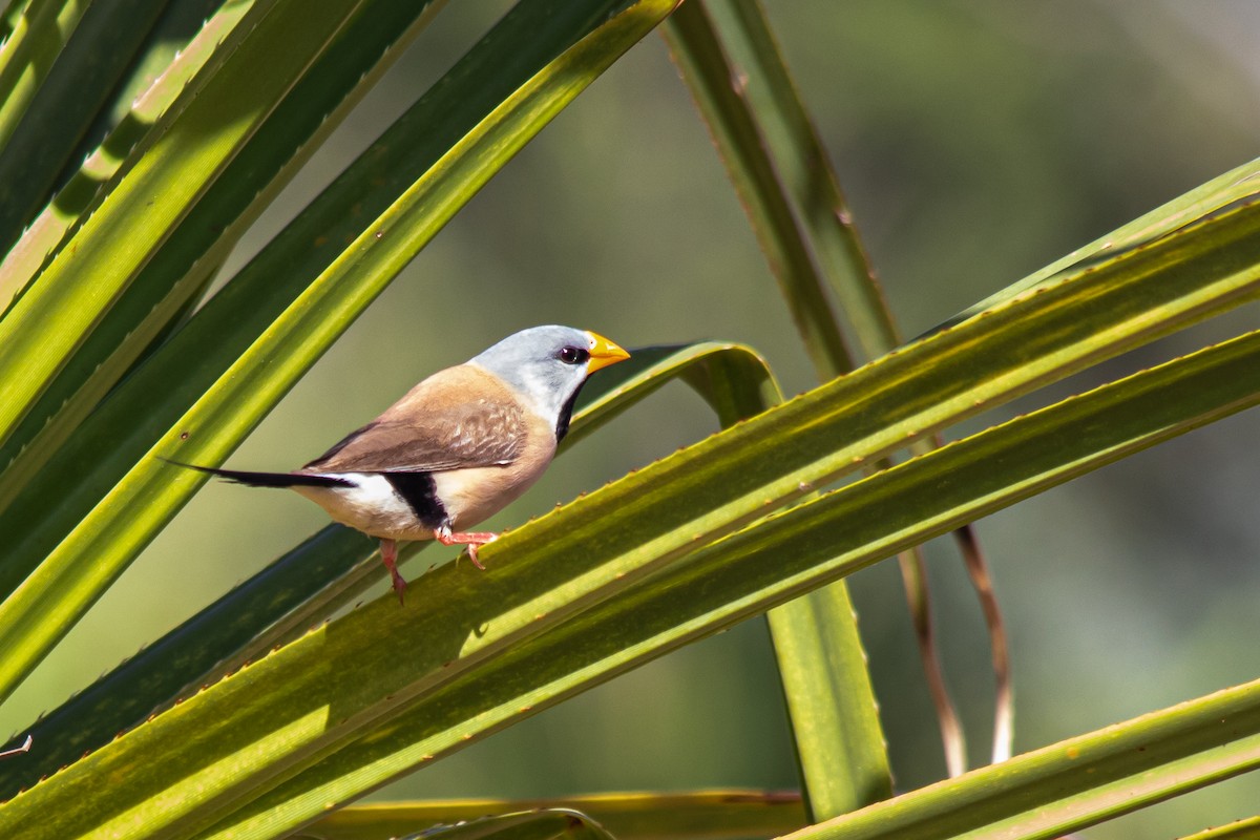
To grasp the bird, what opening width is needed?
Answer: 51mm
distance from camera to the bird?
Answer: 528mm
